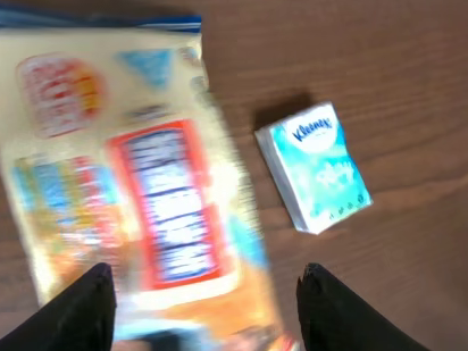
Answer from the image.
Give me the fingertip distance to the Kleenex tissue pack. Answer in mm.
153 millimetres.
